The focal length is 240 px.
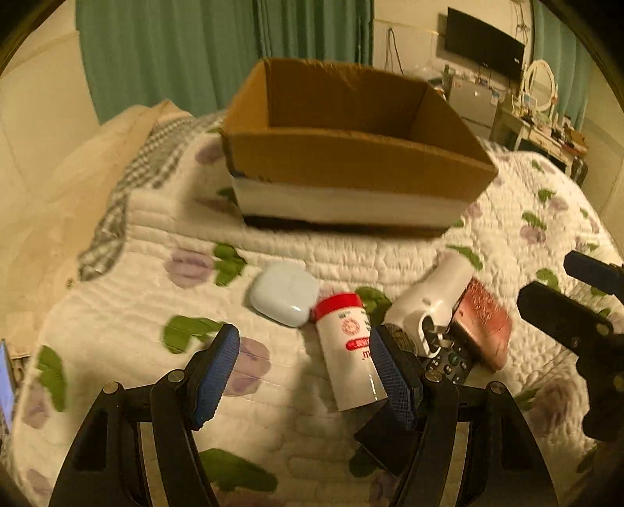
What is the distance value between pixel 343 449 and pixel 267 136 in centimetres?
19.2

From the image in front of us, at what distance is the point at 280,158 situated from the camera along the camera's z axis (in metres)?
0.142

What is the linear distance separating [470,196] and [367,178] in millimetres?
100

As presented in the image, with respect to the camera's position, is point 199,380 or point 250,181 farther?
point 250,181

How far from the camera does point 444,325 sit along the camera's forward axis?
14.0 cm

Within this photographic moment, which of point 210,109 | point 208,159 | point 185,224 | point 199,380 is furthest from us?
point 210,109

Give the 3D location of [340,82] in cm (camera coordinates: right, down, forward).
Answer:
(4.7, -22.8, 23.1)

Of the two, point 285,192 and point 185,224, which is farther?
point 185,224

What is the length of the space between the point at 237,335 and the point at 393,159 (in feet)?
0.466

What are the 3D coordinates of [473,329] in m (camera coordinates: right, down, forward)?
(0.129, 0.048, 0.144)

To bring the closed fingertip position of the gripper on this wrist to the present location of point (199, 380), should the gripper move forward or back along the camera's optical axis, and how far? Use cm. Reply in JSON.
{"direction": "back", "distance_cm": 6.1}

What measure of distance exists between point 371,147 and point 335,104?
0.612 ft

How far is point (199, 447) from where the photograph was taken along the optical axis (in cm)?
9.6

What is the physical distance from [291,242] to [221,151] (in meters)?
0.181

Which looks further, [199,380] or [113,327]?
[113,327]

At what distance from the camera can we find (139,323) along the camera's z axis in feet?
0.430

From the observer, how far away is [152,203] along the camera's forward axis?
0.181m

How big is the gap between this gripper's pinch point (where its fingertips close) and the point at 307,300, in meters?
0.043

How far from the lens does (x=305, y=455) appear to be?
10.7 cm

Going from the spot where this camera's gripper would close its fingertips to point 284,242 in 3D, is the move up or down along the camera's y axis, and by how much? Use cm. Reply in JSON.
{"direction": "up", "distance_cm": 5.5}

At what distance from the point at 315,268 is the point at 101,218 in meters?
0.271

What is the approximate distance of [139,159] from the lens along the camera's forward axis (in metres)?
0.310

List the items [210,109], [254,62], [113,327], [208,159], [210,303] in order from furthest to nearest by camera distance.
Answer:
[254,62] → [210,109] → [208,159] → [210,303] → [113,327]

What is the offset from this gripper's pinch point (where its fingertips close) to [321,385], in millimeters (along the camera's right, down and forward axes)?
(12, 41, 10)

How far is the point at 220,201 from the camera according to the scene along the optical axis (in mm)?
240

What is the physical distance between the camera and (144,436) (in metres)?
0.088

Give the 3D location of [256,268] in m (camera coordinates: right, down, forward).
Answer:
(-0.039, 0.002, 0.198)
